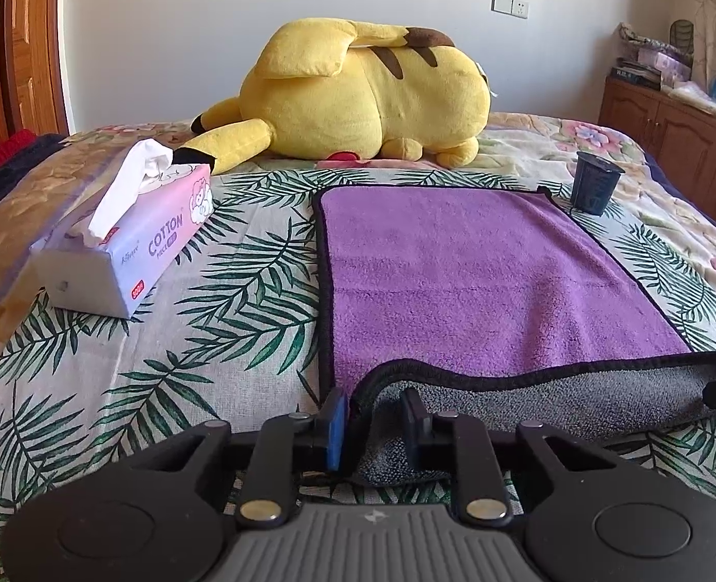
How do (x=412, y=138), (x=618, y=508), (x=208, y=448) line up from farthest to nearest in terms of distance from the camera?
(x=412, y=138)
(x=208, y=448)
(x=618, y=508)

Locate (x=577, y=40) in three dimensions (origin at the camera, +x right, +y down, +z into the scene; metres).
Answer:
(0.971, -1.158, 1.244)

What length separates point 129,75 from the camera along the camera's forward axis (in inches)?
47.28

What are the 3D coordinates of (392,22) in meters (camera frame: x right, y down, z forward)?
(0.121, -1.054, 1.226)

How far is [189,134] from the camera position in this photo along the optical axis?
63.2 centimetres

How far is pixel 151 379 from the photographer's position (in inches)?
7.28

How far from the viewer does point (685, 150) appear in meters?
0.982

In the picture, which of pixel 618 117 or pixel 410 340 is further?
pixel 618 117

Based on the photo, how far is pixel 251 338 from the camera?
0.211 m

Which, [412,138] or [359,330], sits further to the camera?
[412,138]

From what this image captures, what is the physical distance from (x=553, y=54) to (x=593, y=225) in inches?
57.72

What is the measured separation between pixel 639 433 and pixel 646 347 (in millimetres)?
83

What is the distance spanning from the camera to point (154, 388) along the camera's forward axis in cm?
17.8

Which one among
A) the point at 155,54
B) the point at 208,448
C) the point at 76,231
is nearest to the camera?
the point at 208,448

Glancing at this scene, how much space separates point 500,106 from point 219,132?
1435 millimetres

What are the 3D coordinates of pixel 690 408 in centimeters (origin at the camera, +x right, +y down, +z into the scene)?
(19.9, 6.8, 15.6)

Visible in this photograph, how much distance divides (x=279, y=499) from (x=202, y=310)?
196 millimetres

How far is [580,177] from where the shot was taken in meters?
0.400

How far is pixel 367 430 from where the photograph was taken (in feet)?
0.442

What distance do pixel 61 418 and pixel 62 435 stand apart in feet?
0.040

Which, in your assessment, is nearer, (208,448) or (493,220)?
(208,448)

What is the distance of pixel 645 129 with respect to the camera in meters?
1.183

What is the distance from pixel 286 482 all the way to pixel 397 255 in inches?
9.14
